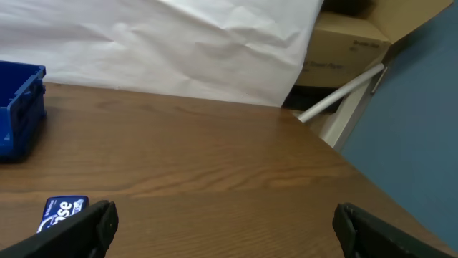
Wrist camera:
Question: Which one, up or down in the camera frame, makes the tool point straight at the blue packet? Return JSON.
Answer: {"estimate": "down"}

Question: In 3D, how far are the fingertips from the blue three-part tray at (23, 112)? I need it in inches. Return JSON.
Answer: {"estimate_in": 13.7}

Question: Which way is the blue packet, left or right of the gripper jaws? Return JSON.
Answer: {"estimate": "left"}

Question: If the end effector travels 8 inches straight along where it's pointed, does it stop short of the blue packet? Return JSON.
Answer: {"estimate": false}

